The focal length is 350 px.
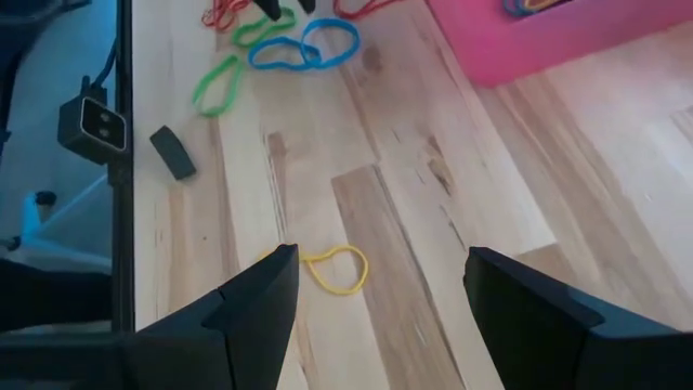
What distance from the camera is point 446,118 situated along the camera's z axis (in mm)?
278

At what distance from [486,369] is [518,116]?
0.587 ft

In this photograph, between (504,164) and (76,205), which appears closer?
(504,164)

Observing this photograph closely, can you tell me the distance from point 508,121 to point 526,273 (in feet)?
0.692

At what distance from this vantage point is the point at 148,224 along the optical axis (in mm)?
308

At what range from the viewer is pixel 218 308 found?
66 mm

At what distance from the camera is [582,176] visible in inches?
9.35

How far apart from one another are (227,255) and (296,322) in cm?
7.9

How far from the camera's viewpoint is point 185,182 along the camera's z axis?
1.036 ft

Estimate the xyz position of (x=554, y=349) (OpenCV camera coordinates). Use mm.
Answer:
(38, 29, 65)

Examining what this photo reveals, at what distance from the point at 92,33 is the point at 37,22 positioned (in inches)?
17.45

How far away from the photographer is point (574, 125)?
0.826 feet

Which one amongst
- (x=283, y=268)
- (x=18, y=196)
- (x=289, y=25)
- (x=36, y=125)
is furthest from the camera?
(x=36, y=125)

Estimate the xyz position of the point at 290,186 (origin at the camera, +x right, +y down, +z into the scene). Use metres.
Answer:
(-0.050, -0.008, 0.288)

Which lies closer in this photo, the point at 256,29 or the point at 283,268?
the point at 283,268

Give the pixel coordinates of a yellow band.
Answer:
(329, 270)

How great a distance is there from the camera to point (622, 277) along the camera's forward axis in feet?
0.687

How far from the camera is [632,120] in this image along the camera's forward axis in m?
0.243
